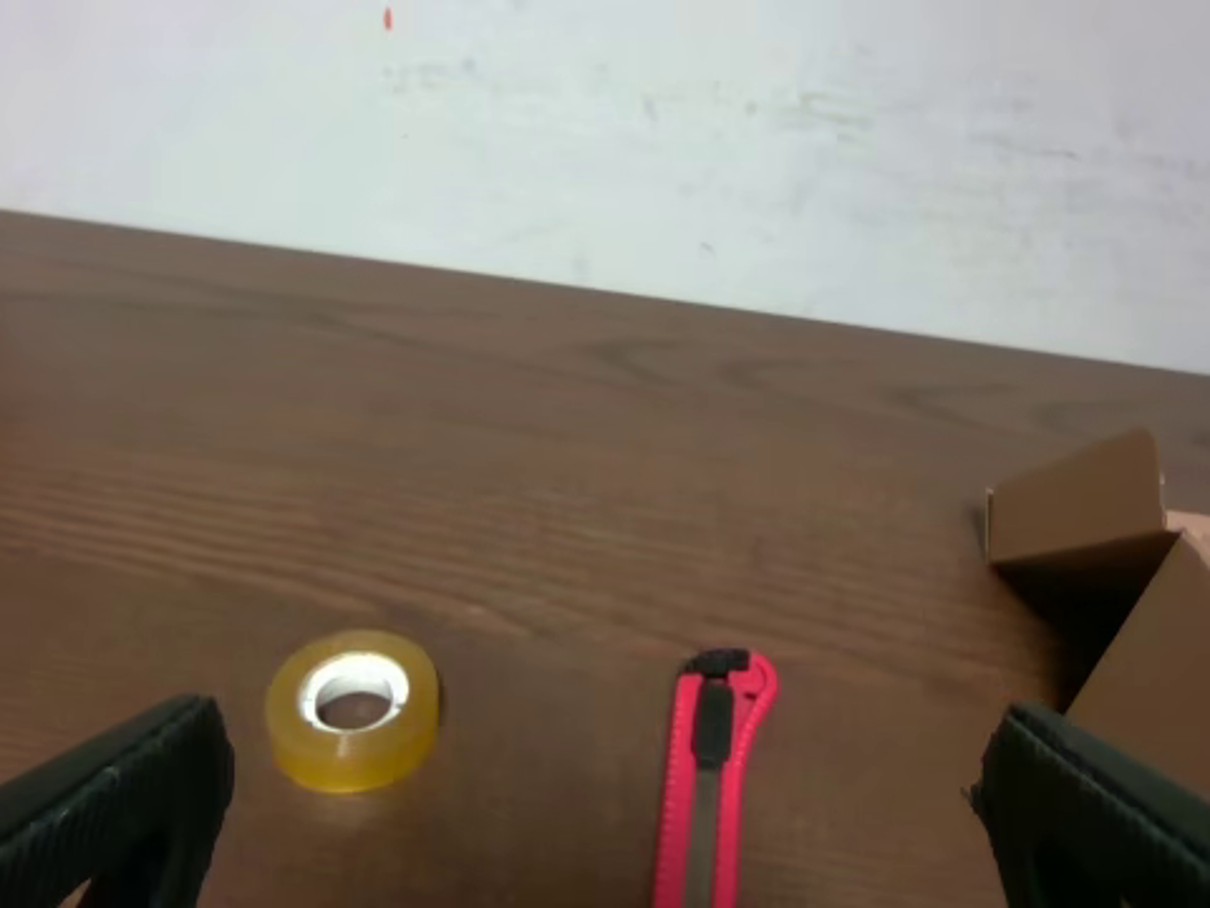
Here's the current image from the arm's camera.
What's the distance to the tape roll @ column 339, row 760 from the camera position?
25.8 cm
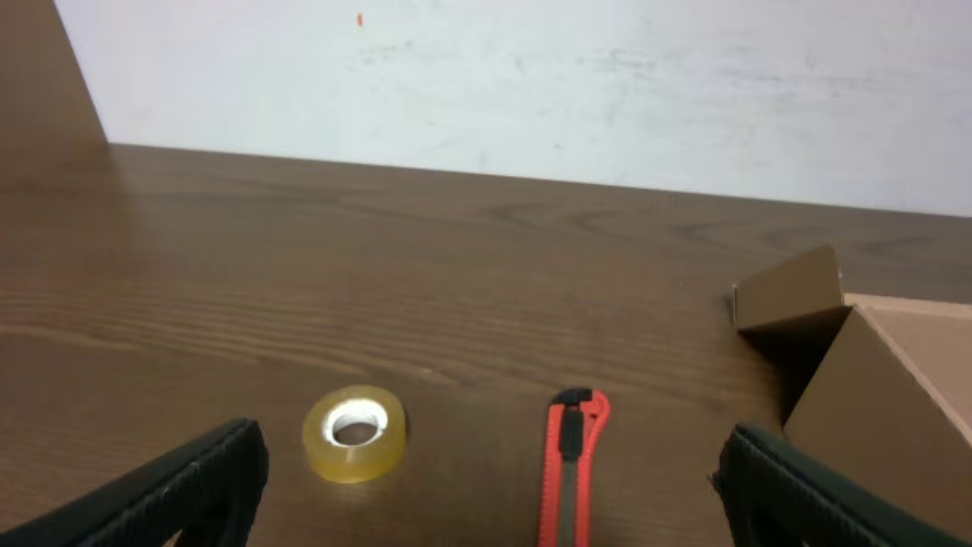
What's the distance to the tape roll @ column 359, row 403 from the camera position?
29.0 cm
